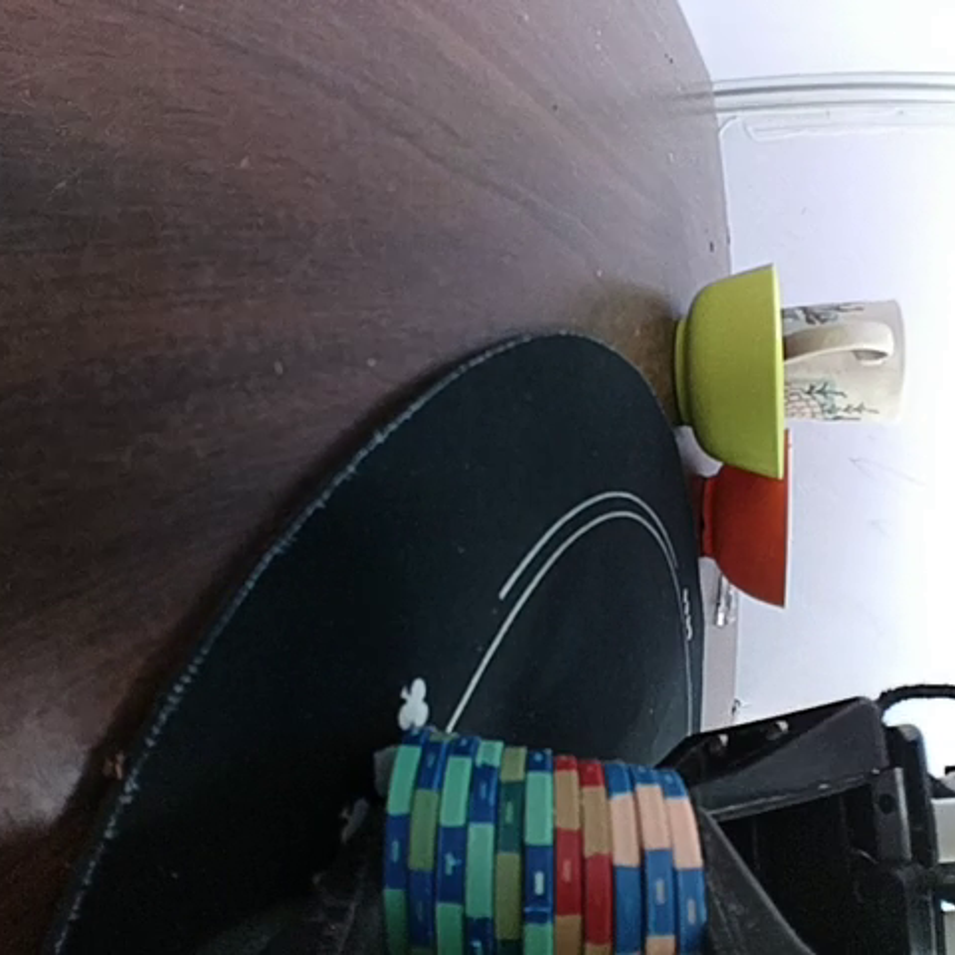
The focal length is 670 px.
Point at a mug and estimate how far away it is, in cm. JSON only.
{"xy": [842, 349], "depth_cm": 37.0}
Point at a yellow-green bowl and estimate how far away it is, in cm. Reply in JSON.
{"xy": [727, 353], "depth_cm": 29.2}
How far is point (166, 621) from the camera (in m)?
0.063
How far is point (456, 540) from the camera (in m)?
0.116
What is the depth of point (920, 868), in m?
0.138
